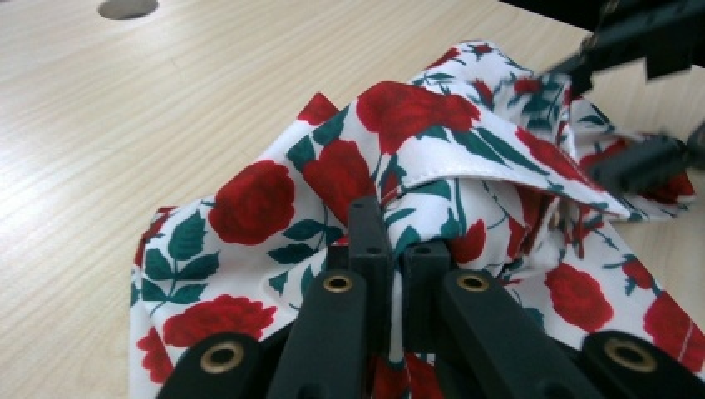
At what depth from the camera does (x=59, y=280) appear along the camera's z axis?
164 millimetres

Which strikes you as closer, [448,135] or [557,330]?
[448,135]

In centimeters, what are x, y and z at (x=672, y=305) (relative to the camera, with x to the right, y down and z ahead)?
(14.9, 4.9, 16.7)

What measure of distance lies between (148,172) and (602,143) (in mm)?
283

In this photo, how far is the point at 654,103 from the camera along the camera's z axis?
0.28 meters

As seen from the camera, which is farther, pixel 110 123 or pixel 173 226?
pixel 110 123

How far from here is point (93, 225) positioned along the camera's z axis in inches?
7.17

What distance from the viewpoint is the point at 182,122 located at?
23.3 cm

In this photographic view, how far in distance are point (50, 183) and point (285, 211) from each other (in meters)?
0.14

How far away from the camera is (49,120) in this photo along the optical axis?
227mm

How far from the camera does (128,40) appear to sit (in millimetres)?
287

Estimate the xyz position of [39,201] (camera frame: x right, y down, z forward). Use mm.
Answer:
(-166, 1, 189)

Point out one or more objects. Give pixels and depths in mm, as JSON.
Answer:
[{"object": "cloth", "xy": [251, 200], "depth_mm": 152}]

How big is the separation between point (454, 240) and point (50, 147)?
9.57 inches

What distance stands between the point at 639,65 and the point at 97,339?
42.6 centimetres

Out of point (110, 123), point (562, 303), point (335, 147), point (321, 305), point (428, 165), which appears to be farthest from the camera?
point (110, 123)

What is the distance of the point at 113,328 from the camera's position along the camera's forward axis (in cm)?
15.2

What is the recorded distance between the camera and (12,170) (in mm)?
201
